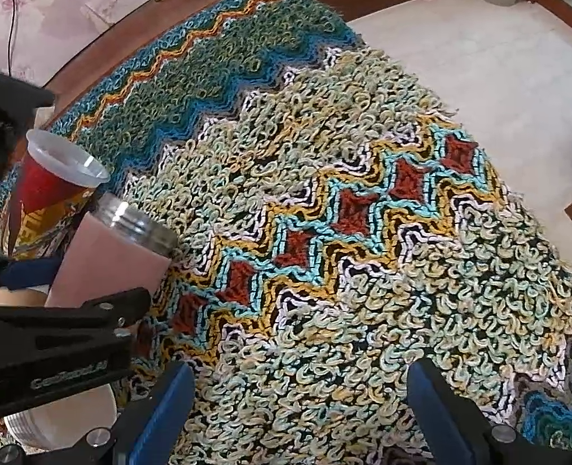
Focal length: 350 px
line length pixel (254,425) to pixel (142,229) (cm) ... 13
distance between pixel (153,306) and pixel (333,307) (cm) ... 12
pixel (31,189) range from camera (cm) ... 22
pixel (309,150) depth (from camera) (cm) ... 23
depth reading for pixel (142,229) (cm) ... 18
viewer distance to pixel (440,407) (cm) ... 8
